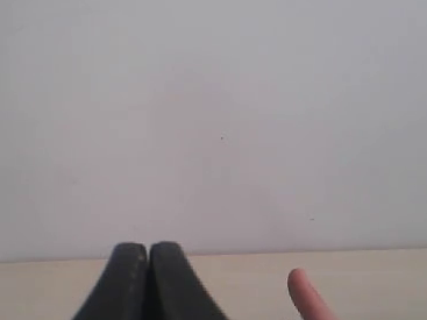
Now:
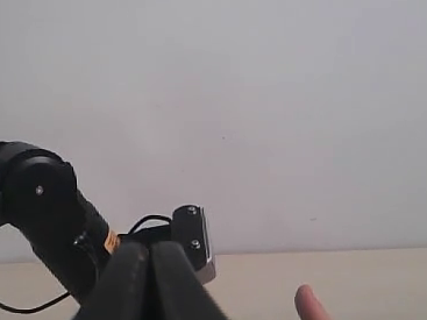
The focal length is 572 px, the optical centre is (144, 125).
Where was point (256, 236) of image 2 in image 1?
[256, 236]
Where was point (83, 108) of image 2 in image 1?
[84, 107]
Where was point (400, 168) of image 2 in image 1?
[400, 167]
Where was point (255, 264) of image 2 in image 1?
[255, 263]
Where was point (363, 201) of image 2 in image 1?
[363, 201]
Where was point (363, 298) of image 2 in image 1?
[363, 297]
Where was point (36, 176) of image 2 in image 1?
moved
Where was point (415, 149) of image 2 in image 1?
[416, 149]
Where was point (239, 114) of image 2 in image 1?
[239, 114]
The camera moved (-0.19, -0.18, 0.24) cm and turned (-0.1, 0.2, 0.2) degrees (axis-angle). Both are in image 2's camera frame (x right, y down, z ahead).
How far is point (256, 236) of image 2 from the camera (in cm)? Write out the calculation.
In image 1: (256, 236)
Lens distortion: small
With the camera's turn undone = (256, 236) rotated by (0.1, -0.2, -0.2) degrees = (254, 235)
Disparity in x = 254 − 256 = -2 px, too small to triangulate
Depth by eye ≈ 75.9 cm
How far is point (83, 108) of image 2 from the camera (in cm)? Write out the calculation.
In image 1: (84, 107)
Lens distortion: small
With the camera's turn undone = (84, 107) rotated by (0.1, -0.2, -0.2) degrees = (82, 106)
Disparity in y = 106 − 108 = -2 px, too small to triangulate
Depth by eye ≈ 74.9 cm
